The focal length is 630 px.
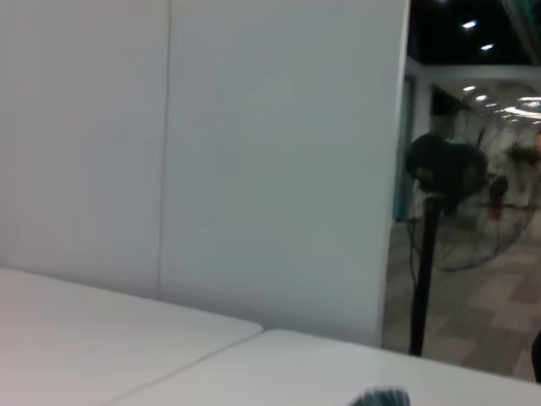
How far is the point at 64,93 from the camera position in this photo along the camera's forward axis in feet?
3.77

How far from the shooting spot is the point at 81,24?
1.12m

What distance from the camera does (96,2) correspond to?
3.636ft

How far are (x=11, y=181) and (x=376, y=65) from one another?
72.1cm

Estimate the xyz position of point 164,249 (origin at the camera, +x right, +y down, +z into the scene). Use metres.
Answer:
(-0.184, 0.080, 1.095)

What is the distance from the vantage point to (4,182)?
47.73 inches

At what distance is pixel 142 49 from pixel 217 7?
155 mm

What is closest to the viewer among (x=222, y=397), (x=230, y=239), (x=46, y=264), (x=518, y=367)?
(x=222, y=397)

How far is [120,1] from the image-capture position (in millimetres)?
1090

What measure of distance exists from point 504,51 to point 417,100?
43.42 inches

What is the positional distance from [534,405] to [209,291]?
54.0 centimetres

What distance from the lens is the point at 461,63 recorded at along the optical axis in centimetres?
530.7

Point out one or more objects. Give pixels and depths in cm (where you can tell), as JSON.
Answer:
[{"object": "standing fan", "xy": [457, 209]}, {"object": "white partition", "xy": [206, 125], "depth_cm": 104.6}]

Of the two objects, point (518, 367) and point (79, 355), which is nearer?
point (79, 355)

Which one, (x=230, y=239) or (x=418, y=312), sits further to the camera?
(x=418, y=312)

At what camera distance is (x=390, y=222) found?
3.102 feet

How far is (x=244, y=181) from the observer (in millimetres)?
1027

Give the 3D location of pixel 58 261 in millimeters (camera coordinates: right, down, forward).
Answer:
(-394, 109, 1184)
